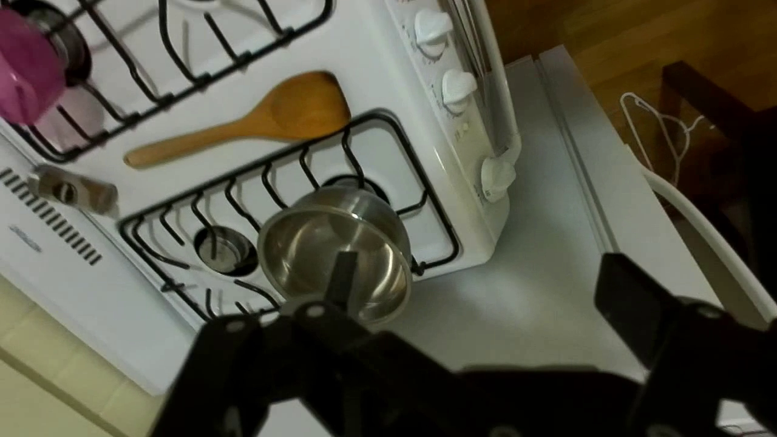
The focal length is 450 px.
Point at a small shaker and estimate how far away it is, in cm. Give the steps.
Location: (73, 188)
Opposite edges: (69, 205), (79, 174)
Span in the image = √((79 - 69)² + (205 - 174)²) = 33 px
Physical span ≈ 4.3 cm
Distance = focal length · physical span / span in the image = 450 · 4.3 / 33 = 58.6 cm
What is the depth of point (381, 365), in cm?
8.7
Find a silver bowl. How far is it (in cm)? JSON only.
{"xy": [309, 246], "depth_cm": 54.2}
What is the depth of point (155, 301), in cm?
71.3
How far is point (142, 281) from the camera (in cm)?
69.9
